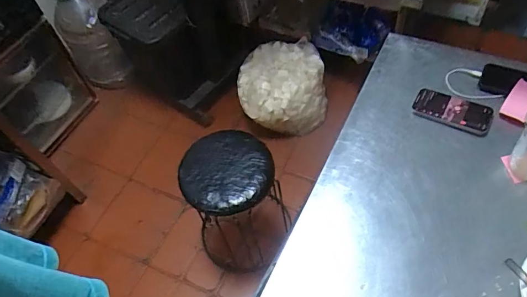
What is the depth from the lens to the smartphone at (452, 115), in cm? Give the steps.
Opposite edges: (415, 98), (491, 124)
Actual span parallel to the image plane ≈ 16.2 cm
Span in the image = √((491 - 415)² + (124 - 98)²) = 80 px
Focal length ≈ 390 px
Distance from the camera = focal length · actual span / span in the image = 390 · 16.2 / 80 = 79.0 cm
